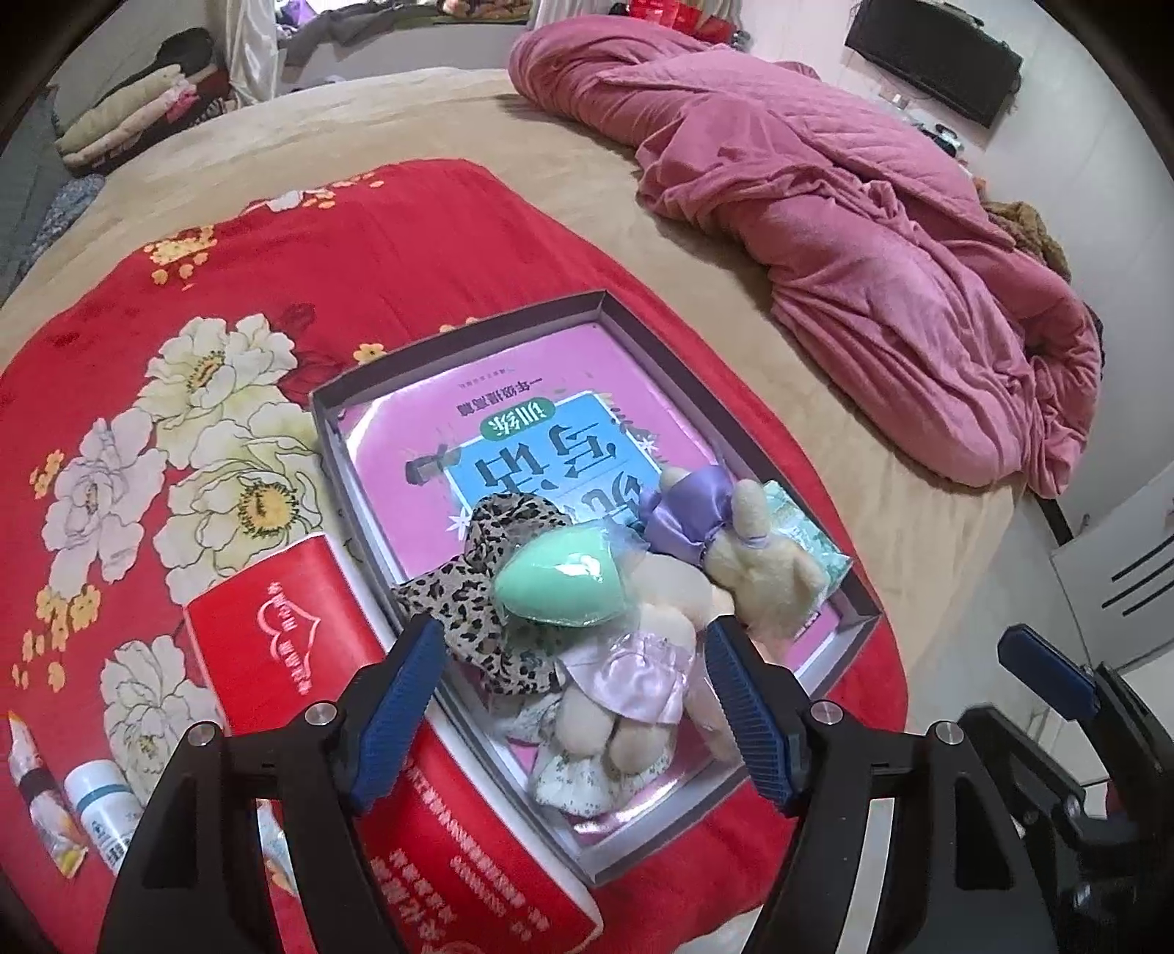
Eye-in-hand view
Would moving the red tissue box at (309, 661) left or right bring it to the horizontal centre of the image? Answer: Right
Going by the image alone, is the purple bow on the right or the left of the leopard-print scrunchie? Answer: Right
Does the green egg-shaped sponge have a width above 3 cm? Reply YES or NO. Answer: YES
